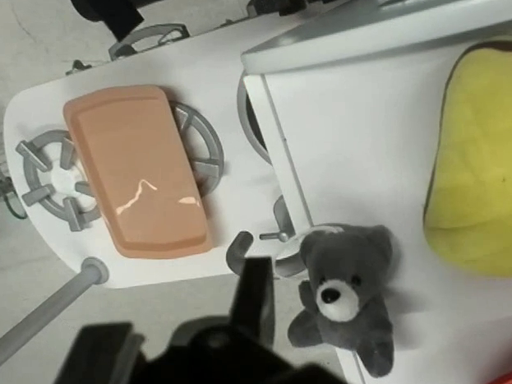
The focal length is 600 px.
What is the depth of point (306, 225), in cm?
28.9
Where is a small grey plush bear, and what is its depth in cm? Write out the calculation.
Location: (344, 252)
Edge pixels: (340, 224), (340, 348)
Size in the image = 348 - 224 = 124 px
Physical size ~ 5.7 cm
Distance = focal length * physical size / size in the image = 600 * 5.7 / 124 = 27.6 cm
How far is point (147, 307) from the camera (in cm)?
144.2
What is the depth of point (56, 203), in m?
0.806
